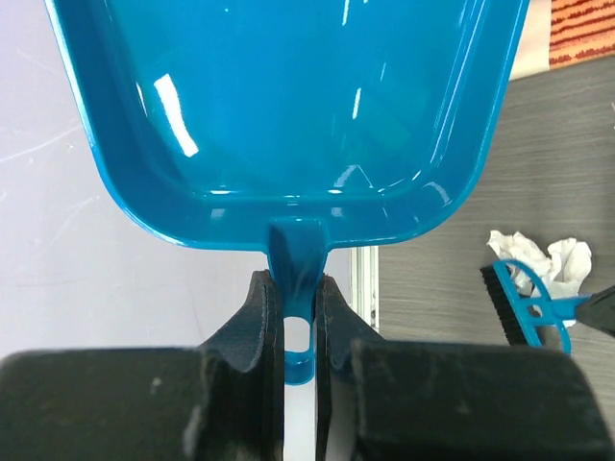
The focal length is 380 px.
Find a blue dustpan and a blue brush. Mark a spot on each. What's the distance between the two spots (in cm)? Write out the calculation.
Blue dustpan: pixel (295, 130), depth ≈ 12.7 cm
Blue brush: pixel (522, 314), depth ≈ 36.5 cm
Difference in the image plane ≈ 24.2 cm
Depth difference = 36.5 - 12.7 = 23.8 cm
Straight-line distance = √(difference in the image plane² + depth difference²) = √(24.2² + 23.8²) = 33.9 cm
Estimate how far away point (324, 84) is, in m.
0.121
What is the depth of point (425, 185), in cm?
13.3
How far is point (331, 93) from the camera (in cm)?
12.2
